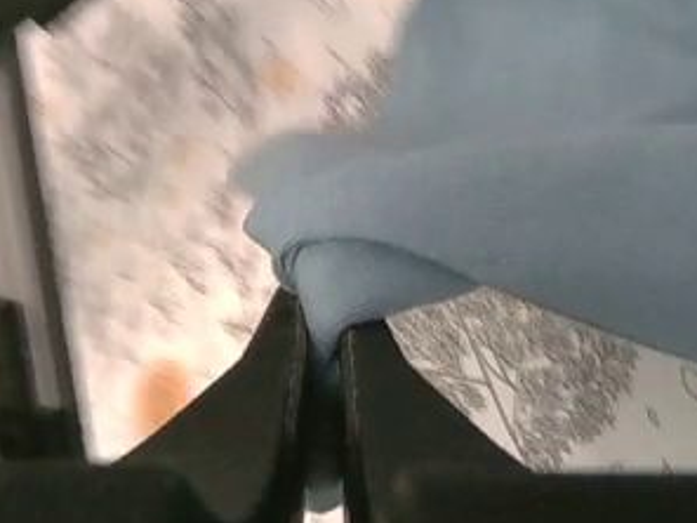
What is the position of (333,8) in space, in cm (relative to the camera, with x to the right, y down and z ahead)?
(-0.6, -9.5, 34.1)

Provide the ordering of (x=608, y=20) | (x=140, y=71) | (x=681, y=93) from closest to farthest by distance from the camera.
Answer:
(x=681, y=93)
(x=608, y=20)
(x=140, y=71)

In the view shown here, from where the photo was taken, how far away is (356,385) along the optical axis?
10.0 centimetres

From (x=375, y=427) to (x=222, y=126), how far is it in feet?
1.001

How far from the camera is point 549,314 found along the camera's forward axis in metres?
0.264

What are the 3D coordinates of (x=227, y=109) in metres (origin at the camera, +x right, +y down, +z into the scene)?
(-0.050, -0.063, 0.379)

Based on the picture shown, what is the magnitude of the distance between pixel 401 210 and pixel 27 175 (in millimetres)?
380

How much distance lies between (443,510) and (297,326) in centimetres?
8.9

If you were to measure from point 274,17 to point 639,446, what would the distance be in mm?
217

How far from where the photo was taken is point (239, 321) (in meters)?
0.359

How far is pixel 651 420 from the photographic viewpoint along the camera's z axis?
9.45 inches

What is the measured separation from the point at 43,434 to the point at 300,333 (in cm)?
35.0

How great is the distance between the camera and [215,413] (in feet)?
0.306

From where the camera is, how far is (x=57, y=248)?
0.465m

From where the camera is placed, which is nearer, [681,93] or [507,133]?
[681,93]

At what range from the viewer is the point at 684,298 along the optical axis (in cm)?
19.7

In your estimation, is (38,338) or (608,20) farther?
(38,338)

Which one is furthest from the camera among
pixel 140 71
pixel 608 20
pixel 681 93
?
pixel 140 71

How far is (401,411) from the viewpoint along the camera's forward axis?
9.4cm

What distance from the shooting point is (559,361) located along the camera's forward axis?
0.853 ft

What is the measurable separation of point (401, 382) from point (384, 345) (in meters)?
0.014

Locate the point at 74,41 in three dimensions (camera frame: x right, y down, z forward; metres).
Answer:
(-0.145, -0.117, 0.480)
